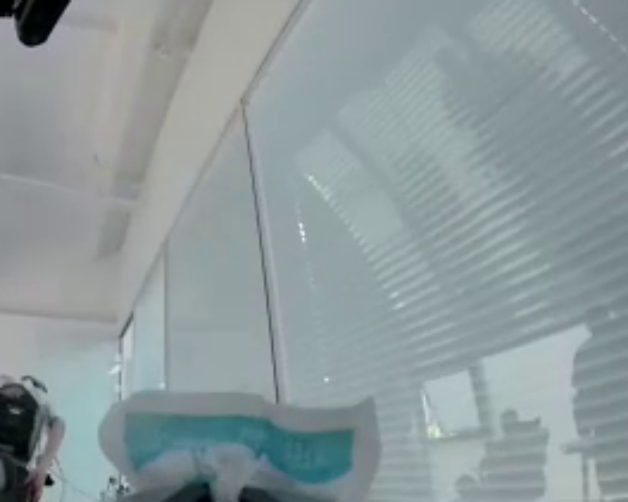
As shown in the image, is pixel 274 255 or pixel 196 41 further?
pixel 196 41

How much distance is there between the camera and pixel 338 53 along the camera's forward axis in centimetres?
97.0

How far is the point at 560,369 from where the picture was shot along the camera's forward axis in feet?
1.425

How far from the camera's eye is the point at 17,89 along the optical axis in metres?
1.960

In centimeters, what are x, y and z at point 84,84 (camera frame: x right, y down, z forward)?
(-154.4, -125.3, 215.9)

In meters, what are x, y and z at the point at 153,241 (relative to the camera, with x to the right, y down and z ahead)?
(-1.145, -0.094, 2.428)

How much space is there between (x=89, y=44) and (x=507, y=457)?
280.6cm

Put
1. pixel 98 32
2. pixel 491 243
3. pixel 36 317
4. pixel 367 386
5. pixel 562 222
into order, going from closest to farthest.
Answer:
pixel 562 222 → pixel 491 243 → pixel 367 386 → pixel 98 32 → pixel 36 317

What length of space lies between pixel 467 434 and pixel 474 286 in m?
0.229

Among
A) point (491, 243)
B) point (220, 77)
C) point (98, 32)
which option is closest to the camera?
point (491, 243)

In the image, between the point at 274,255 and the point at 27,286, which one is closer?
the point at 274,255

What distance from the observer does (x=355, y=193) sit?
83.2 centimetres

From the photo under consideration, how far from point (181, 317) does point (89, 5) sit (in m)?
1.983

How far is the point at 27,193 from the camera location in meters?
2.783

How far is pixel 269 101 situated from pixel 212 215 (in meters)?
0.549

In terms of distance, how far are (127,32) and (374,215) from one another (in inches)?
86.75

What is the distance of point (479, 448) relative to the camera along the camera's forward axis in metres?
0.488

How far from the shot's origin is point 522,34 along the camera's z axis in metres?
0.554

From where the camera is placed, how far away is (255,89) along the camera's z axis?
138.3cm

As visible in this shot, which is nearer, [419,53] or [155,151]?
[419,53]

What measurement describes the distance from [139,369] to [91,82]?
215.9 cm

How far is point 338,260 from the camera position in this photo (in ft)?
2.752

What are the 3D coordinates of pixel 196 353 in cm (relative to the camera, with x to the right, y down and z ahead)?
(-50.7, 44.1, 145.4)
